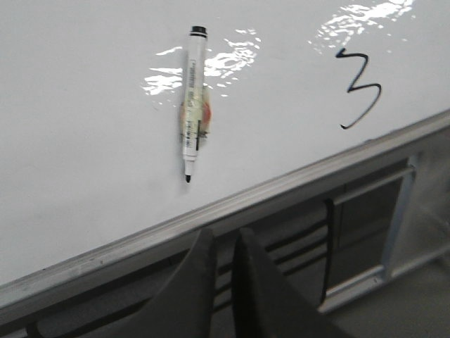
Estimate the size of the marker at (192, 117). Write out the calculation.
Real size ≈ 13.7 cm
Endpoints: (188, 182), (198, 26)
Size in the image = √((198 − 188)² + (182 − 26)²) = 156 px
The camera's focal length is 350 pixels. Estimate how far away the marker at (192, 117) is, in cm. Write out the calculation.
Distance = focal length × real size / size in the image = 350 × 13.7 / 156 = 30.7 cm
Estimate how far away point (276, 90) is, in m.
0.35
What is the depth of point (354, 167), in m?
0.39
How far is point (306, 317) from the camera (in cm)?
6.8
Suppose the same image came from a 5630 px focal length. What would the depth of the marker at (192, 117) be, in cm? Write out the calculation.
Distance = focal length × real size / size in the image = 5630 × 13.7 / 156 = 494.4 cm
